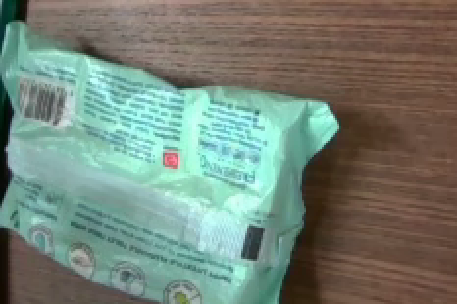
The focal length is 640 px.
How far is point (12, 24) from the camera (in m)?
0.238
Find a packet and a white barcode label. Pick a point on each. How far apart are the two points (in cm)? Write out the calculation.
Packet: pixel (153, 189), depth ≈ 20.4 cm
White barcode label: pixel (46, 104), depth ≈ 22.7 cm
Offset in the image plane ≈ 4.7 cm
Depth offset = 22.7 - 20.4 = 2.3 cm
Total distance = √(offset in the image plane² + depth offset²) = √(4.7² + 2.3²) = 5.2 cm
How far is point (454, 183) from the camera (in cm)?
18.8
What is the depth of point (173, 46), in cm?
23.4
